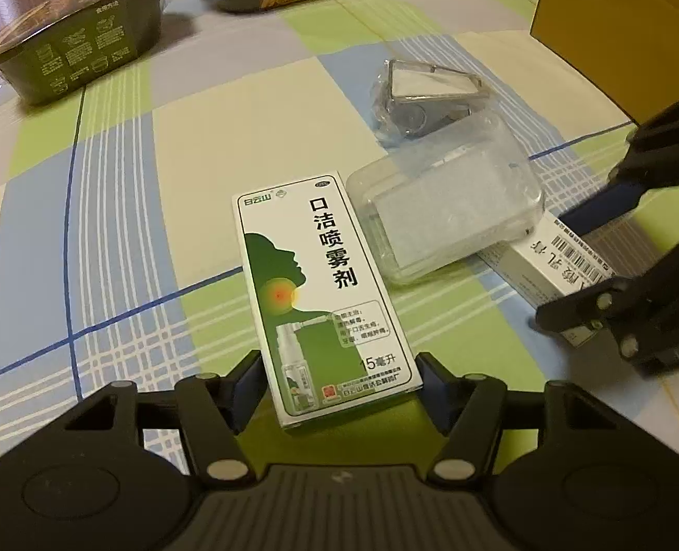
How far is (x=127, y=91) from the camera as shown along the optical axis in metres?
0.279

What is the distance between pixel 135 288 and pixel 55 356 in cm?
6.4

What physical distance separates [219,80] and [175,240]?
0.523ft

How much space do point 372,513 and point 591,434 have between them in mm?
48

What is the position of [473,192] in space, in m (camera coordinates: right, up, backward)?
(0.066, 0.041, -0.181)

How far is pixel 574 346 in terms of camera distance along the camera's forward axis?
174 millimetres

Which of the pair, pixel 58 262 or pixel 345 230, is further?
pixel 58 262

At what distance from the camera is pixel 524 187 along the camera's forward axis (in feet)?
0.579

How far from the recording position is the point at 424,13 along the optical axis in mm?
349

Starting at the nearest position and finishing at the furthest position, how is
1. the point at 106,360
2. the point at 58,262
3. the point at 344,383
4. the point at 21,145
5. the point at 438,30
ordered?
the point at 344,383
the point at 106,360
the point at 58,262
the point at 21,145
the point at 438,30

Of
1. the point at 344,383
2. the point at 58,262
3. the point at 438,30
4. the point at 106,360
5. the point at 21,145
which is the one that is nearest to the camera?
the point at 344,383

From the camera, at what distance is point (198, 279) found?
0.635 ft

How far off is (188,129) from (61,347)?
0.170 meters

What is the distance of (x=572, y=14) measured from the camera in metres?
0.274

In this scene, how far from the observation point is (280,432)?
0.158 m

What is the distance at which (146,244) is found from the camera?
203 millimetres

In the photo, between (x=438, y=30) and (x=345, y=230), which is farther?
(x=438, y=30)

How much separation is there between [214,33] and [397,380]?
36.8cm

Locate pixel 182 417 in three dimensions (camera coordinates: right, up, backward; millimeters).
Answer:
(-35, -32, -78)

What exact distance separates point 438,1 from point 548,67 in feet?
0.538

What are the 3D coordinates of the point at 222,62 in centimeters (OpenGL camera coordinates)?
(-10.4, 18.7, -29.3)

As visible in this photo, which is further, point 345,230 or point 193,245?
point 193,245

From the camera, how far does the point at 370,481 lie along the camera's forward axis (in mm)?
59
